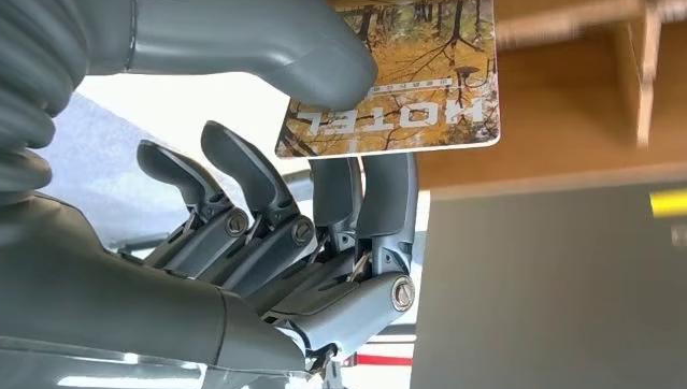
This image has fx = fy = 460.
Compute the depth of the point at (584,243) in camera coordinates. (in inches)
Maybe 10.8 inches.
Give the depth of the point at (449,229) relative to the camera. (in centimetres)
Somewhere near 32.7 centimetres.
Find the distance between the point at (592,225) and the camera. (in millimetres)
About 279 millimetres.
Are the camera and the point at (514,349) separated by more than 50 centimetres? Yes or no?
no
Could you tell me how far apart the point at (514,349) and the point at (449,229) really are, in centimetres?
Best guess: 9.7 centimetres.
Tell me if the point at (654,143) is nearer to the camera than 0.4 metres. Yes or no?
yes
